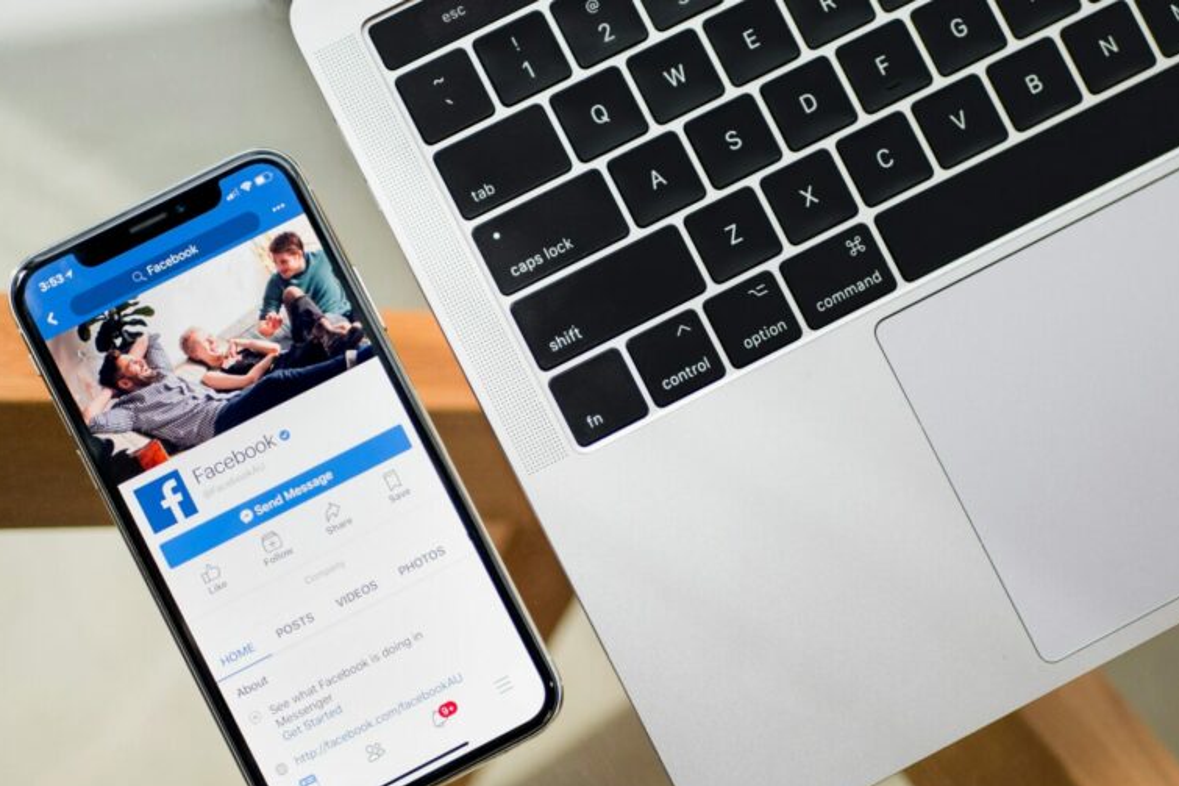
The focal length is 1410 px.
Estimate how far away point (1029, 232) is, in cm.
31.5
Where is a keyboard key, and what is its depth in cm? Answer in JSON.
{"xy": [1070, 160], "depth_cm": 31.4}
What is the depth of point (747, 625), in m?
0.31
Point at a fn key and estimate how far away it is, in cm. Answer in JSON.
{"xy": [598, 397], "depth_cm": 30.8}
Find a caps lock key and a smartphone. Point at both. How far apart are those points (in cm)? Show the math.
Caps lock key: pixel (550, 233), depth ≈ 30.7 cm
Smartphone: pixel (284, 497), depth ≈ 32.6 cm
Offset in the image plane ≈ 8.5 cm
Depth offset = 32.6 − 30.7 = 1.9 cm
Straight-line distance = √(offset in the image plane² + depth offset²) = √(8.5² + 1.9²) = 8.7 cm
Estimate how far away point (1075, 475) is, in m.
0.32
